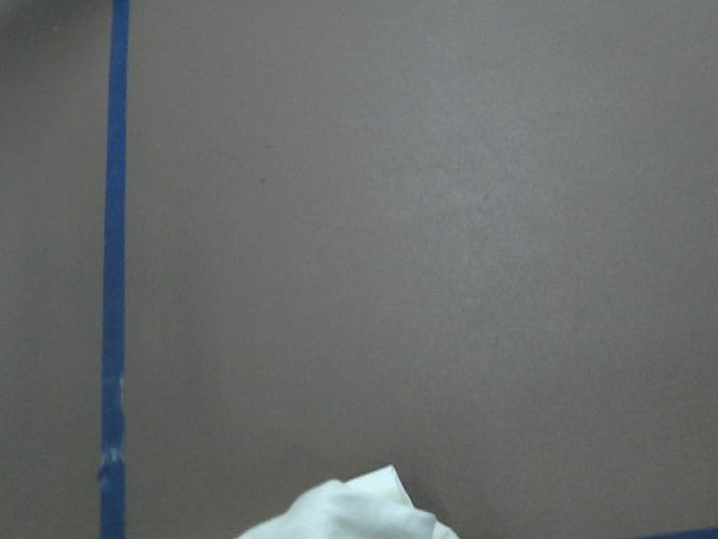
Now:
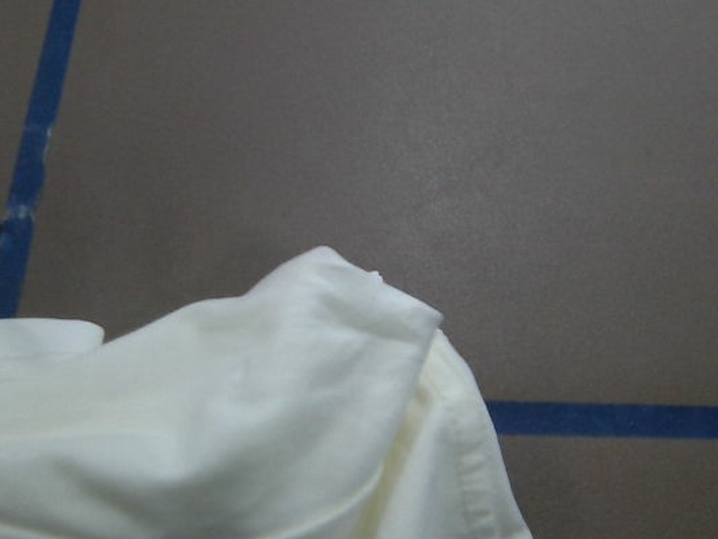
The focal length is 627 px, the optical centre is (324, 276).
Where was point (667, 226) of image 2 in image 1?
[630, 366]
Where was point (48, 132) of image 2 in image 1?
[120, 381]
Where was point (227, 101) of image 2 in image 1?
[252, 323]
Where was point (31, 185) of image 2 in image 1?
[117, 430]
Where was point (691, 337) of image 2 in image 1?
[662, 468]
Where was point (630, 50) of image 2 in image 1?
[580, 200]
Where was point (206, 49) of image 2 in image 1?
[229, 278]
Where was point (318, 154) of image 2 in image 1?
[331, 357]
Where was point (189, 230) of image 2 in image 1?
[241, 446]
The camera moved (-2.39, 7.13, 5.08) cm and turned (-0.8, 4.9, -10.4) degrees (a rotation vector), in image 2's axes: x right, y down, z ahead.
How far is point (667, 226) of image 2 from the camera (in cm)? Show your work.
Same point in image 1: (630, 366)
Lens distortion: small
Without the rotation = (630, 366) rotated by (0.8, -4.9, 10.4) degrees = (546, 401)
Disparity in y = 401 - 226 = 175 px
Pixels from centre = 401 - 276 = 125 px
Depth = (focal length · move down - pixels from centre · move ahead) / disparity = (627 · 7.13 - 125 · 5.08) / 175 = (4470.51 - 635) / 175 = 3835.51 / 175 = 21.9 cm
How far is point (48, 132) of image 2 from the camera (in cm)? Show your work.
Same point in image 1: (120, 381)
Lens distortion: small
Without the rotation = (120, 381) rotated by (0.8, -4.9, 10.4) degrees = (44, 331)
Disparity in y = 331 - 132 = 199 px
Pixels from centre = 331 - 276 = 55 px
Depth = (focal length · move down - pixels from centre · move ahead) / disparity = (627 · 7.13 - 55 · 5.08) / 199 = (4470.51 - 279.4) / 199 = 4191.11 / 199 = 21.1 cm
